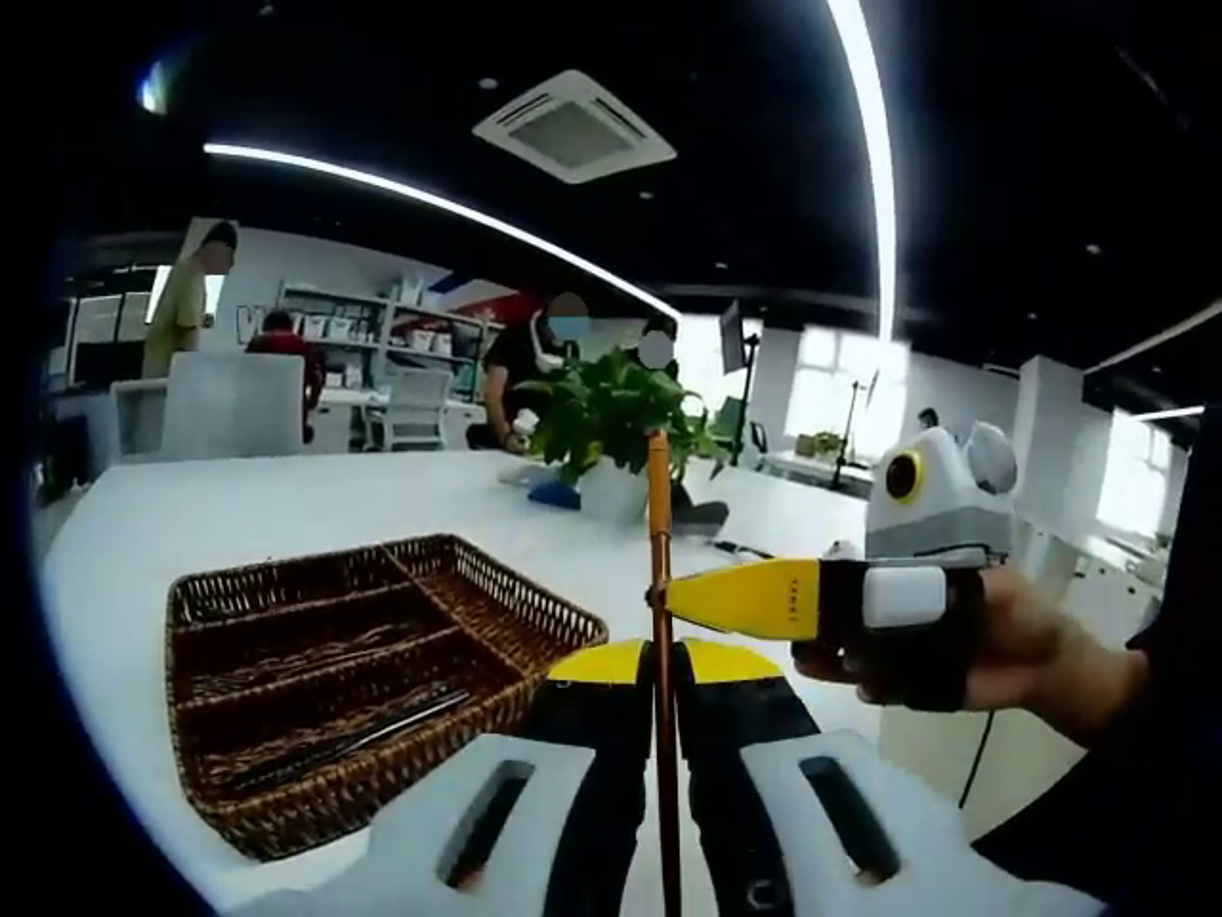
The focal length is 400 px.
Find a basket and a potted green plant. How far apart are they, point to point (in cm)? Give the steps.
Basket: at (379, 658), depth ≈ 21.0 cm
Potted green plant: at (608, 402), depth ≈ 66.4 cm
Gap across the image ≈ 27.0 cm
Depth gap = 66.4 − 21.0 = 45.4 cm
Straight-line distance = √(gap across the image² + depth gap²) = √(27.0² + 45.4²) = 52.8 cm
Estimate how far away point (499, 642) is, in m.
0.324
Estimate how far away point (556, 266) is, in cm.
429.0
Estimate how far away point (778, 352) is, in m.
4.944
